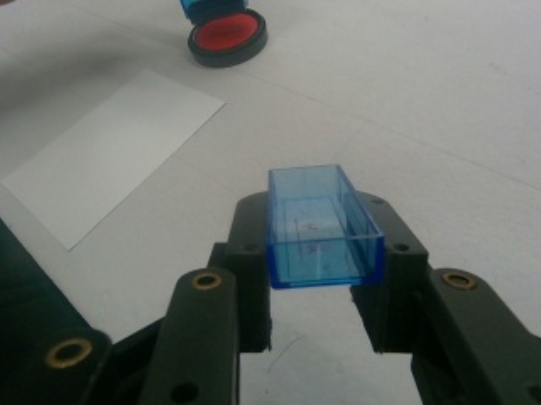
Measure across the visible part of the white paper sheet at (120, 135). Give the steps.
Real span ≈ 14.6 cm
Endpoints: (36, 216), (177, 82)
Span in pixels = sqrt((177 - 36)^2 + (216 - 82)^2) = 195 px
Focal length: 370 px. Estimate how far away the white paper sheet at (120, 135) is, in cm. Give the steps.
Depth = focal length * real span / span in pixels = 370 * 14.6 / 195 = 27.7 cm
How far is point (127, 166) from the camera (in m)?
0.260
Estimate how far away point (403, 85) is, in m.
0.253
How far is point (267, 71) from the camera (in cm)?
29.0
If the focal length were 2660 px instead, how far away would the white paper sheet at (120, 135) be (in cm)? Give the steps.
Depth = focal length * real span / span in pixels = 2660 * 14.6 / 195 = 199.2 cm
